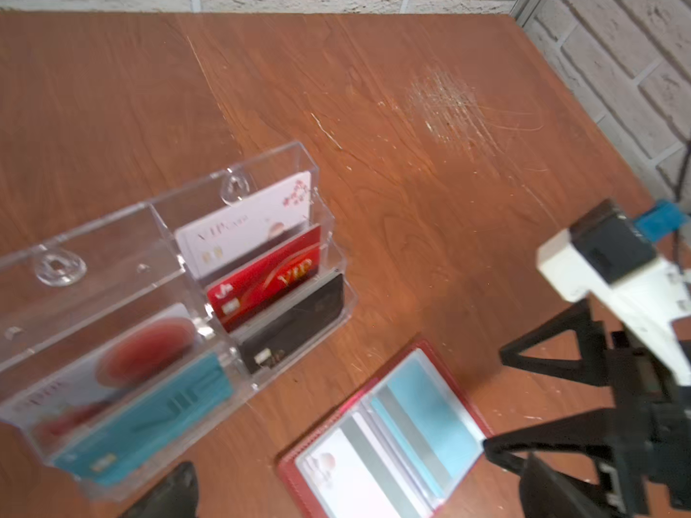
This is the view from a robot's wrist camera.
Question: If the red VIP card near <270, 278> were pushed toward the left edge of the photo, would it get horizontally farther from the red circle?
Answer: No.

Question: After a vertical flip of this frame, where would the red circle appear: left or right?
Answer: Left.

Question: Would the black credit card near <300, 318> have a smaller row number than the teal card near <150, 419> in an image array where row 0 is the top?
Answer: Yes.

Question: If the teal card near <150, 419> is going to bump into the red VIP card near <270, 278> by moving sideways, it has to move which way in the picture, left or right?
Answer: Right.

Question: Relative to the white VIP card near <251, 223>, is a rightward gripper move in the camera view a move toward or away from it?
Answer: Away from.

